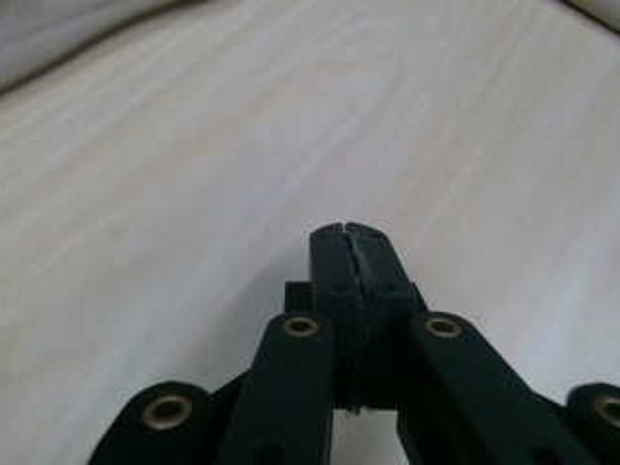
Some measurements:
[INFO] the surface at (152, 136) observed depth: 0.143 meters
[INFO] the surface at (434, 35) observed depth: 0.170 meters
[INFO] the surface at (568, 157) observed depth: 0.146 meters
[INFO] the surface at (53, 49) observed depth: 0.149 meters
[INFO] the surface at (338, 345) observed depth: 0.077 meters
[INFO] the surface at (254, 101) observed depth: 0.151 meters
